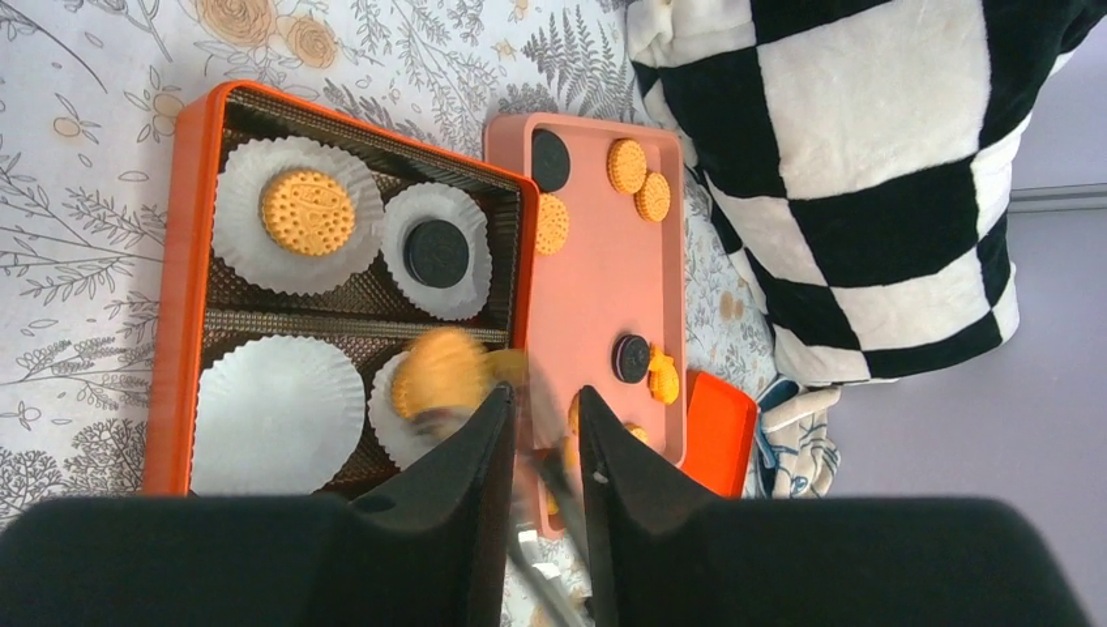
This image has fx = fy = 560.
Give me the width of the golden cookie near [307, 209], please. 4.9 cm.
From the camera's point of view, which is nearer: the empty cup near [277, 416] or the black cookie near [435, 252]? The empty cup.
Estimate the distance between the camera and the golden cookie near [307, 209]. 30.7 cm.
